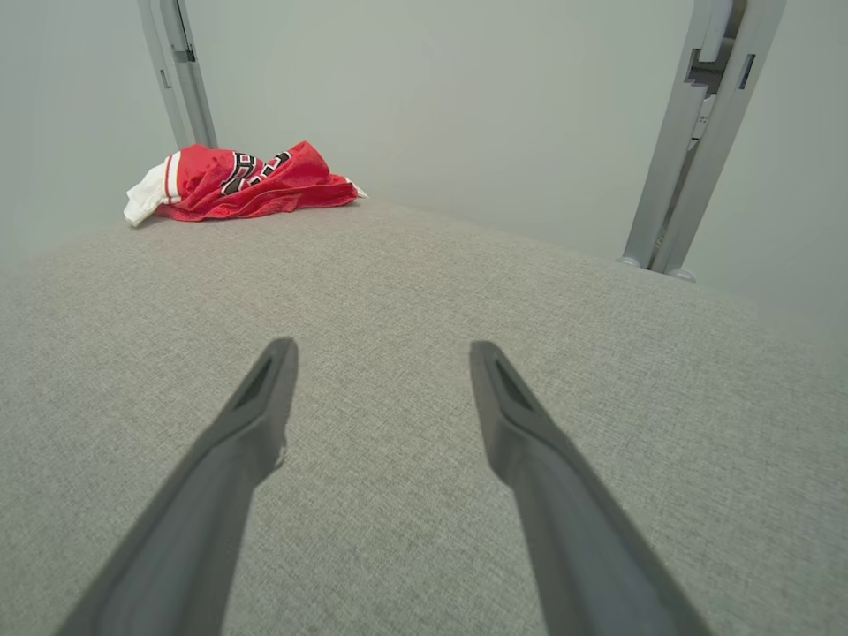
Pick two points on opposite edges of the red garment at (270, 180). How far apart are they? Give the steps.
True size ~ 20.6 cm
Edge pixels: (165, 183), (345, 179)
Size in the image = sqrt((345 - 165)**2 + (183 - 179)**2) = 180 px
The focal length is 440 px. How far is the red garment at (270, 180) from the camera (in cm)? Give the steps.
Distance = focal length * true size / size in the image = 440 * 20.6 / 180 = 50.4 cm
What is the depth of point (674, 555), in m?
0.17
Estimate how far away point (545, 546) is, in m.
0.07
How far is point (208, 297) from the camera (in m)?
0.34
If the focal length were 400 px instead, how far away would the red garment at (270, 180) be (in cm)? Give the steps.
Distance = focal length * true size / size in the image = 400 * 20.6 / 180 = 45.8 cm
